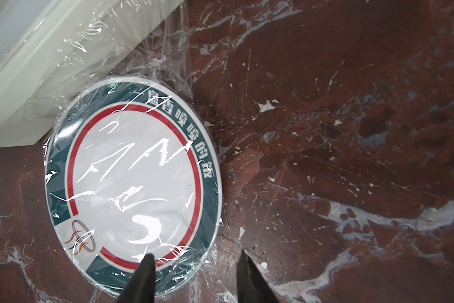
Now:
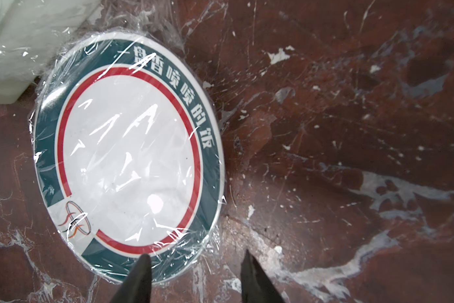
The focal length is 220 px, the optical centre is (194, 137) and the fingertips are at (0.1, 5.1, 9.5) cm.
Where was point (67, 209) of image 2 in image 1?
[73, 227]
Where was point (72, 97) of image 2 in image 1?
[87, 126]
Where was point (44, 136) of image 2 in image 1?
[56, 160]
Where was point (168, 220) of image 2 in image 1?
[171, 239]
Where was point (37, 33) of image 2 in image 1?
[69, 81]
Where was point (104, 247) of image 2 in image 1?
[108, 264]
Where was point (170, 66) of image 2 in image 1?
[179, 109]
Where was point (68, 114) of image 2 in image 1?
[81, 141]
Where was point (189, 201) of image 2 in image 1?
[190, 222]
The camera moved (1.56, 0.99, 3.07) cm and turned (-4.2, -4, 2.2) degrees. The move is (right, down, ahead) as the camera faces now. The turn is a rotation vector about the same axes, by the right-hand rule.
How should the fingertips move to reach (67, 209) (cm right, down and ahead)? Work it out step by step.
Same point in image 1: (73, 227)
Lens distortion: small
Corrected for the turn = (73, 227) rotated by (4.2, 4, -2.2) degrees = (98, 210)
Parallax in x = 98 - 67 = 31 px
Pixels from centre = 98 - 194 = -96 px
Depth = (focal length * move right - pixels from centre * move ahead) / parallax = (220 * 1.56 - (-96) * 3.07) / 31 = (343.2 - (-294.72)) / 31 = 637.92 / 31 = 20.6 cm
Right of the camera ~ -11.9 cm
Down from the camera ~ 6.2 cm
From the fingertips = (right, down, depth) - fingertips = (-11.9, 6.2, 20.6) - (0.1, 5.1, 9.5) = (-12.0, 1.1, 11.1) cm
Would closing now pinch that exact spot? no
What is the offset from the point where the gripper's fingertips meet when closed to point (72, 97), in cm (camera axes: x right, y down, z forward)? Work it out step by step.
Same point in image 1: (87, 126)
Lens distortion: small
Corrected for the turn = (87, 126) rotated by (4.2, 4, -2.2) degrees = (104, 114)
Parallax in x = 104 - 72 = 32 px
Pixels from centre = 104 - 194 = -90 px
Depth = (focal length * move right - pixels from centre * move ahead) / parallax = (220 * 1.56 - (-90) * 3.07) / 32 = (343.2 - (-276.3)) / 32 = 619.5 / 32 = 19.4 cm
Right of the camera ~ -10.8 cm
Down from the camera ~ -3.3 cm
From the fingertips = (right, down, depth) - fingertips = (-10.8, -3.3, 19.4) - (0.1, 5.1, 9.5) = (-10.9, -8.4, 9.9) cm
Would closing now pinch that exact spot? no
